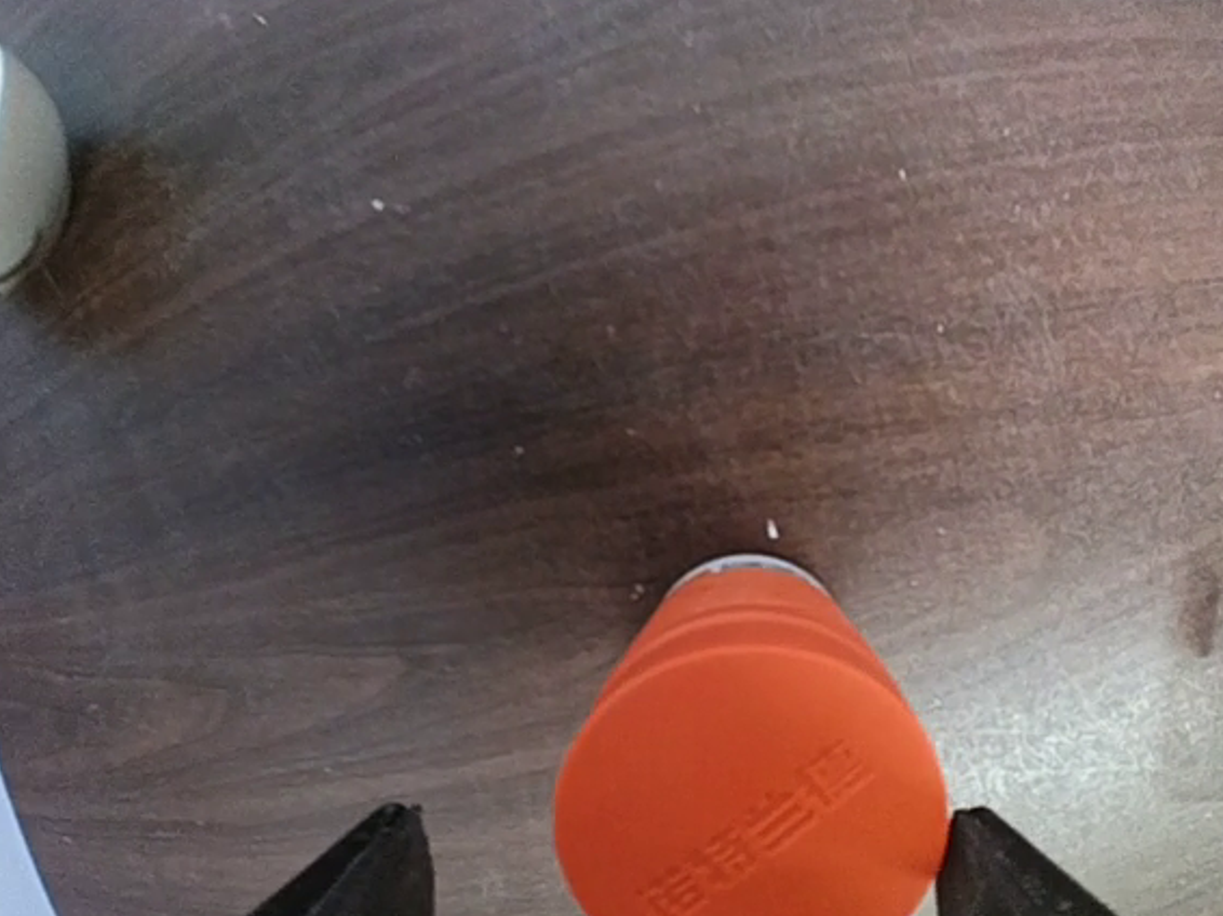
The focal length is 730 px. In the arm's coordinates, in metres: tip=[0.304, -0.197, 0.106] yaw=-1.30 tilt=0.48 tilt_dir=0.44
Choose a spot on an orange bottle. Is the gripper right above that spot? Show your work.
Orange bottle: at (746, 791)
Going straight down, the gripper lands at: (686, 854)
Gap right in the picture ≈ 0.008 m
Gap up in the picture ≈ 0.014 m
Picture right, in the arm's axes = (cos(yaw), sin(yaw)) = (cos(-1.30), sin(-1.30)) = (0.267, -0.964)
Picture up, in the arm's axes = (-sin(yaw), cos(yaw)) = (0.964, 0.267)
Move = gap right × picture right + gap up × picture up = 0.008 × (0.267, -0.964) + 0.014 × (0.964, 0.267) = (0.016, -0.004) m
Goal = tip + move = (0.304, -0.197) + (0.016, -0.004) = (0.320, -0.201) m
Distance to move = √(0.016² + (-0.004)²) = 0.016 m
Lined up (within 0.02 m)? 0.016 < 0.02, so yes
